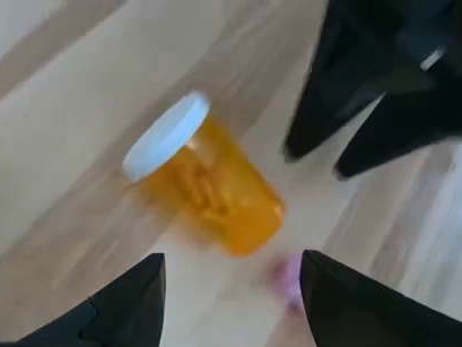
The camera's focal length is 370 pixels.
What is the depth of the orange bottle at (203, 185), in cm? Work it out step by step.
Physical size ≈ 4.8 cm
Edge pixels: (163, 214), (245, 155)
Apparent size = √((245 - 163)² + (214 - 155)²) = 101 px
Distance from the camera = focal length × physical size / apparent size = 370 × 4.8 / 101 = 17.6 cm
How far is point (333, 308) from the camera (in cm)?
8.5
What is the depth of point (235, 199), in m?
0.17
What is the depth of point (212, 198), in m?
0.16
